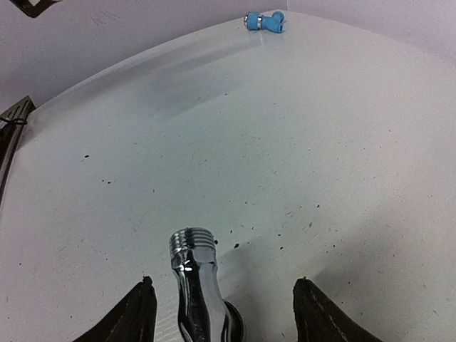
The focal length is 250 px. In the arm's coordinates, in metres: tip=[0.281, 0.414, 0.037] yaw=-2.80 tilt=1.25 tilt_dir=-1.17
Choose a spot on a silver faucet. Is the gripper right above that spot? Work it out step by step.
Silver faucet: pixel (192, 274)
Going straight down, the gripper lands at: (239, 312)
Gap right in the picture ≈ -0.012 m
Gap up in the picture ≈ 0.003 m
Picture right, in the arm's axes = (cos(yaw), sin(yaw)) = (cos(-2.80), sin(-2.80)) = (-0.942, -0.335)
Picture up, in the arm's axes = (-sin(yaw), cos(yaw)) = (0.335, -0.942)
Move = gap right * picture right + gap up * picture up = -0.012 * (-0.942, -0.335) + 0.003 * (0.335, -0.942) = (0.012, 0.001) m
Goal = tip + move = (0.281, 0.414) + (0.012, 0.001) = (0.293, 0.415) m
Distance to move = sqrt(0.012^2 + 0.001^2) = 0.012 m
Lined up (within 0.02 m)? 0.012 < 0.02, so yes
